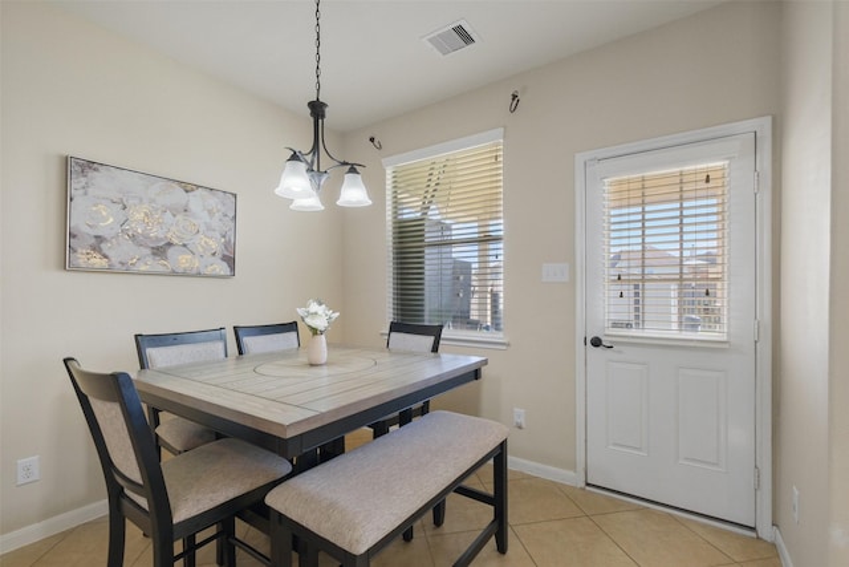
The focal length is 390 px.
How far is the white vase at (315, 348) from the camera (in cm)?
195.2
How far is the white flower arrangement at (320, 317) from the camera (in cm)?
197.1
